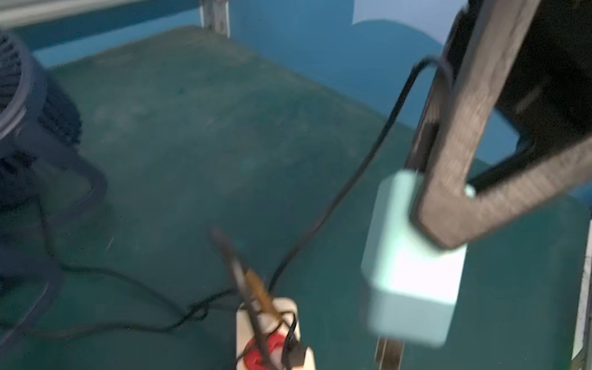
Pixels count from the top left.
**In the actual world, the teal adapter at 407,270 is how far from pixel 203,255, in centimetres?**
29.1 cm

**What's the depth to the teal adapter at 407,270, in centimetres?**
8.8 cm

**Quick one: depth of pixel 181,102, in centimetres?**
52.4 cm

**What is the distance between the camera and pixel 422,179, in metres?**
0.093 m

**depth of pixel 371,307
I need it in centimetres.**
9.1 cm

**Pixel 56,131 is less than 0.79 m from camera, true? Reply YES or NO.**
YES

